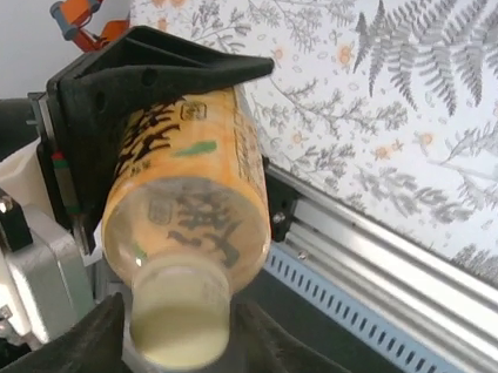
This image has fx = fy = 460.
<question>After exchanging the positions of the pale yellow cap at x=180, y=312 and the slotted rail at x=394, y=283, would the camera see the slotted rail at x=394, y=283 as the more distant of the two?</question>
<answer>No</answer>
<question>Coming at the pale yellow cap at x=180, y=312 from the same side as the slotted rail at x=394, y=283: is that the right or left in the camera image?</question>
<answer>Right</answer>
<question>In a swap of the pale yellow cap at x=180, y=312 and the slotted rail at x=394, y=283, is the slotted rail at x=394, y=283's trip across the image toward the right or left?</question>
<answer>Left</answer>
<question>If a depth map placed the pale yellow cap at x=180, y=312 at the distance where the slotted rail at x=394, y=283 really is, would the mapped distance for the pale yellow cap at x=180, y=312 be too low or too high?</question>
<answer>Too high</answer>
